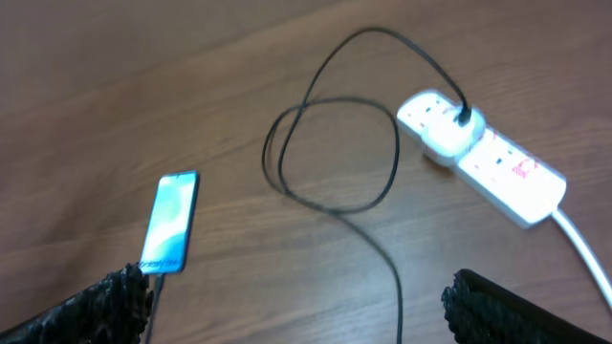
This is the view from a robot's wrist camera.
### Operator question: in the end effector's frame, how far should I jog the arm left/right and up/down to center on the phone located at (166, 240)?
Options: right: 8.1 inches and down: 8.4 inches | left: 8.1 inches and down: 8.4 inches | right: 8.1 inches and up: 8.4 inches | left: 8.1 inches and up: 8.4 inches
left: 8.1 inches and down: 8.4 inches

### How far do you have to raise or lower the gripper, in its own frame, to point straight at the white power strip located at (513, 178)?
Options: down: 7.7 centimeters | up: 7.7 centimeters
down: 7.7 centimeters

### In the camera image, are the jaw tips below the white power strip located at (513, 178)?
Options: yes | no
yes

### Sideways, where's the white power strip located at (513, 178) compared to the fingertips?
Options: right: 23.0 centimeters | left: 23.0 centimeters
right: 23.0 centimeters

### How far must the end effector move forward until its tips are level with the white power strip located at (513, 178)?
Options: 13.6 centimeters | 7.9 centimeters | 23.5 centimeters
23.5 centimeters

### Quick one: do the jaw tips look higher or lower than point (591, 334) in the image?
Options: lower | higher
higher

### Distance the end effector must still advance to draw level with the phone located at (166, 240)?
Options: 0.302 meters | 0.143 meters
0.302 meters

